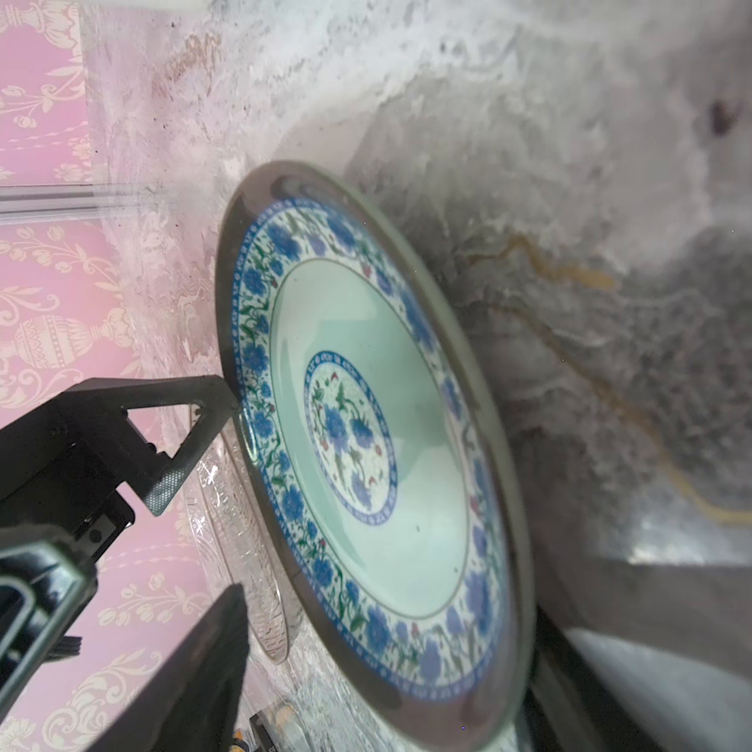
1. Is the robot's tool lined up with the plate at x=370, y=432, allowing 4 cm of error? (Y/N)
Y
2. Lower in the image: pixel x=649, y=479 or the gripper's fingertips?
The gripper's fingertips are lower in the image.
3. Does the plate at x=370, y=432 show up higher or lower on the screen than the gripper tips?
The plate at x=370, y=432 is higher in the frame.
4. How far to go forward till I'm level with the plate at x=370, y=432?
Close to 4 cm.
